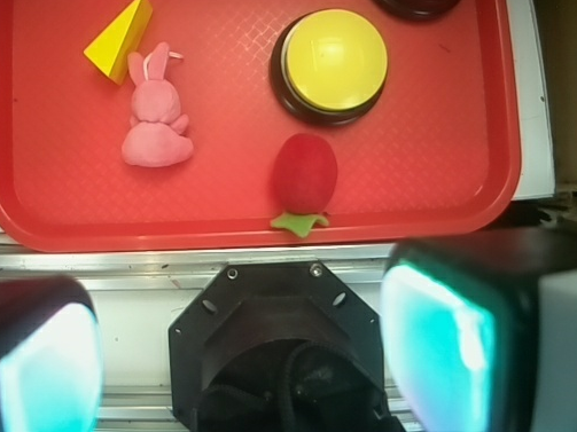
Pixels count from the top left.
**Which way does the yellow button located at [332, 63] slide in the picture if it's pulled away from the pink plush bunny, right or left?**
right

**To line the pink plush bunny up vertically with the yellow button located at [332, 63] in the picture, must the pink plush bunny slide to the left?**
no

**Scanning this image right to left, as in Arabic, would you reach the yellow wedge block located at [119, 38] before or after the centre?**
after

**Is a rightward sweep from the image centre the one that risks meeting the yellow wedge block located at [119, 38]?**
no

